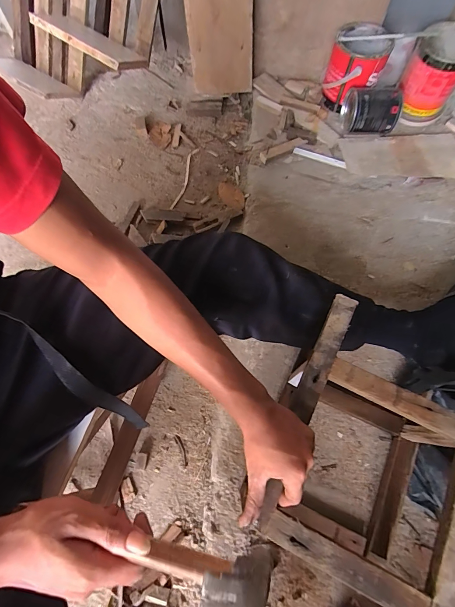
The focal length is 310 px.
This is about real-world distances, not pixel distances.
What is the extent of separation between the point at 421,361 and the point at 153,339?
518 millimetres

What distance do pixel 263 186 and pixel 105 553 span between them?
0.80 meters

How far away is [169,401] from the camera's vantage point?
0.66m

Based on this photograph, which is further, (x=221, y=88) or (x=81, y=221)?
(x=221, y=88)

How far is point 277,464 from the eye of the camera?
352 mm

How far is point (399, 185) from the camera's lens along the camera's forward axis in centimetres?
83.6

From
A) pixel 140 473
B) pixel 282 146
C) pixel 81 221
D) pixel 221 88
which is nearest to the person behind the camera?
pixel 81 221

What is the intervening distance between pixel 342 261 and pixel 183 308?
1.715 ft

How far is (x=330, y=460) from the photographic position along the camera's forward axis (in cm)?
58.6

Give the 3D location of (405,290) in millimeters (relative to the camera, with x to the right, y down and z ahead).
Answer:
(418, -30, 722)

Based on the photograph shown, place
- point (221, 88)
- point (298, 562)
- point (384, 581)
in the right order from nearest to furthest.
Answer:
point (384, 581)
point (298, 562)
point (221, 88)

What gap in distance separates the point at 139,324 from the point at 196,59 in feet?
3.09

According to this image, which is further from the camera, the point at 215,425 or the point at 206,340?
the point at 215,425

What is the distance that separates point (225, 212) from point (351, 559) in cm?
72.6

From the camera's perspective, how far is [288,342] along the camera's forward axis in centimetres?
56.0

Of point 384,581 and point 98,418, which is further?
point 98,418

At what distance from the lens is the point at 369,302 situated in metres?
0.56

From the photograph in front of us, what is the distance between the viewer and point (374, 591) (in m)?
0.34

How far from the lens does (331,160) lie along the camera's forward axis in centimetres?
85.5

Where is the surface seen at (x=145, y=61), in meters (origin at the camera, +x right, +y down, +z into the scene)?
(-0.234, -0.687, 0.876)

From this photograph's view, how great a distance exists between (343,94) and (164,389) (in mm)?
946

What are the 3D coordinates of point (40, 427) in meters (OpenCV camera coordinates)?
(-0.217, 0.144, 0.357)

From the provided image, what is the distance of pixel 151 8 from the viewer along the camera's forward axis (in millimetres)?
831
